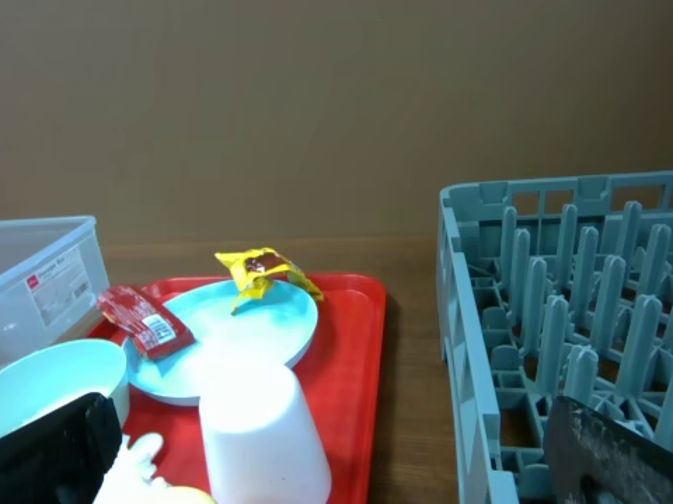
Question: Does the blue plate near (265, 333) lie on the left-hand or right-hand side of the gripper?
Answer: left

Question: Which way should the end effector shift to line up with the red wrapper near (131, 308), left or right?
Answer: left

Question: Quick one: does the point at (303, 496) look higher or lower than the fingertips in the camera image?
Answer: lower

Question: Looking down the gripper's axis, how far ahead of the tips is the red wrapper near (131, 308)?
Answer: 295 mm

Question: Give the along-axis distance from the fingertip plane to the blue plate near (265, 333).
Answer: 296 mm

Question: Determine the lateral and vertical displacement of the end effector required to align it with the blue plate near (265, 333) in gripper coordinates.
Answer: left 62 mm, down 185 mm

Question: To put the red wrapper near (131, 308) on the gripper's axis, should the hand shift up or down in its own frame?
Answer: down

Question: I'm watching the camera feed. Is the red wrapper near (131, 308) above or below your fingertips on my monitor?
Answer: above

